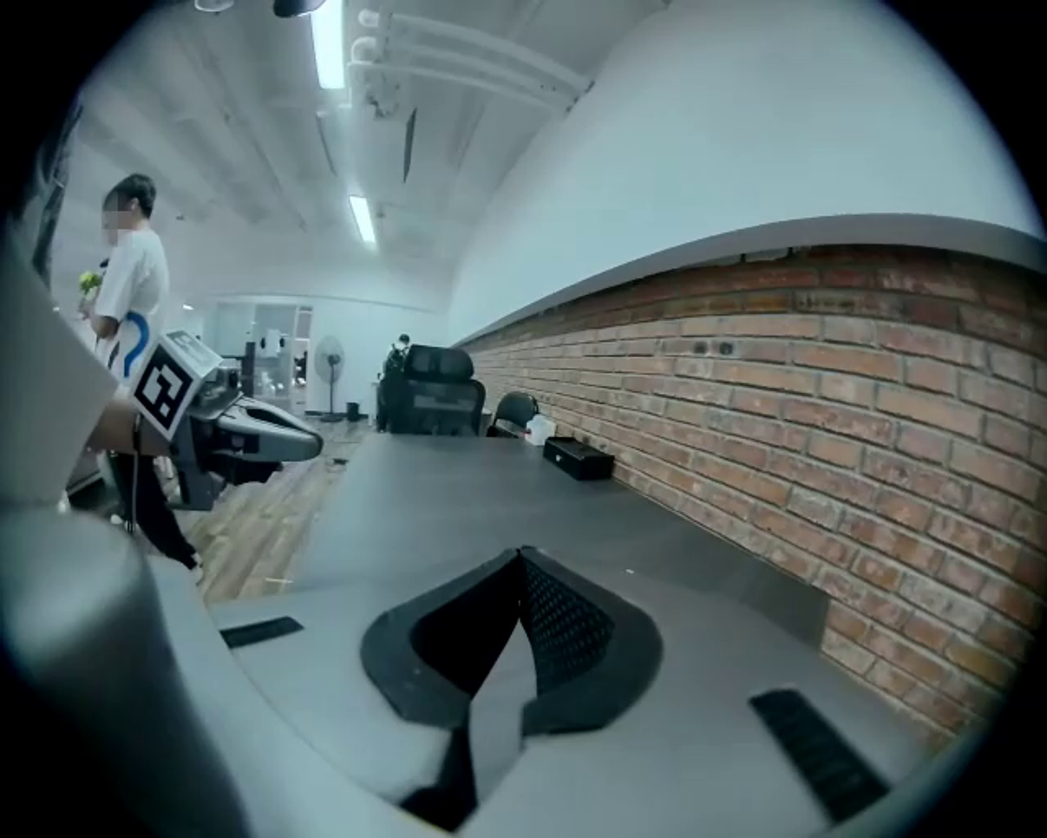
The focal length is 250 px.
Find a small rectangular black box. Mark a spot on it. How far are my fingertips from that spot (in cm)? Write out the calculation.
Where the fingertips would meet: at (510, 542), depth ≈ 10.7 cm
Small rectangular black box: at (586, 464), depth ≈ 76.4 cm
Ahead = object depth − fingertip depth = 76.4 − 10.7 = 65.7 cm
Right of the fingertips ≈ 20.0 cm
Down from the fingertips ≈ 6.4 cm
Straight-line distance = √(ahead² + right² + down²) = √(65.7² + 20.0² + 6.4²) = 69.0 cm
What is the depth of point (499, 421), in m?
1.61
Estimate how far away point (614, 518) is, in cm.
55.3
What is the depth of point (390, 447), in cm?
81.3
